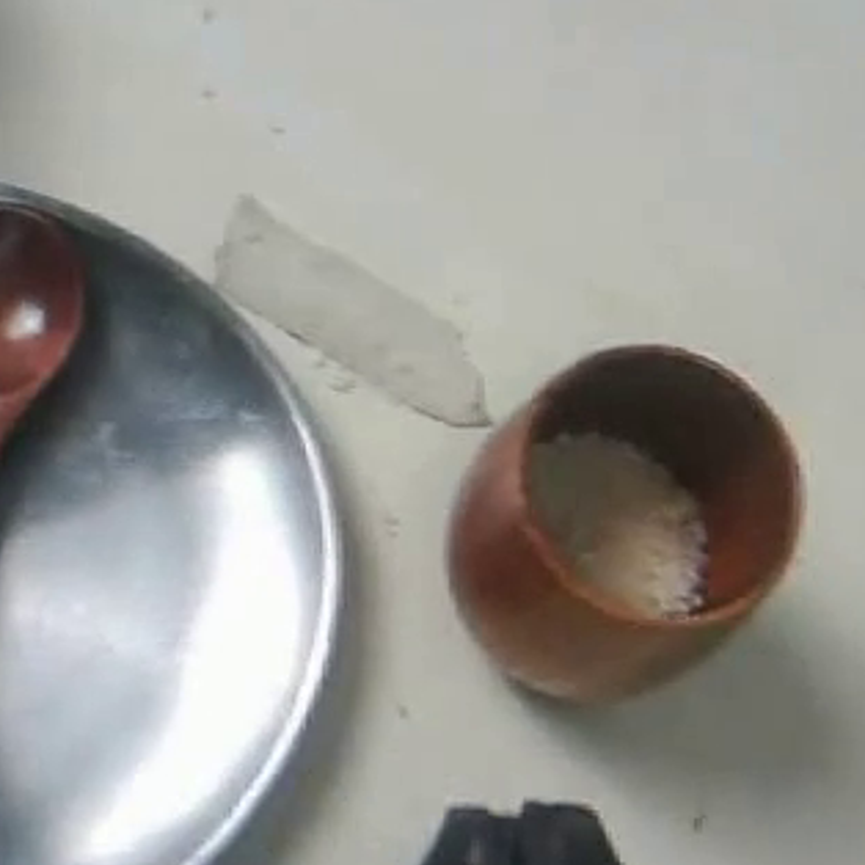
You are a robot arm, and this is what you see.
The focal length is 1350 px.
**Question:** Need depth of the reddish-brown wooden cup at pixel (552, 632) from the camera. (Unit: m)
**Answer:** approximately 0.294 m

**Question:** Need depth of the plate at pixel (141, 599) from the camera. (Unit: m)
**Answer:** approximately 0.329 m

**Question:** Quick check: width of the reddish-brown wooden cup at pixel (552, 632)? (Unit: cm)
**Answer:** approximately 8.4 cm

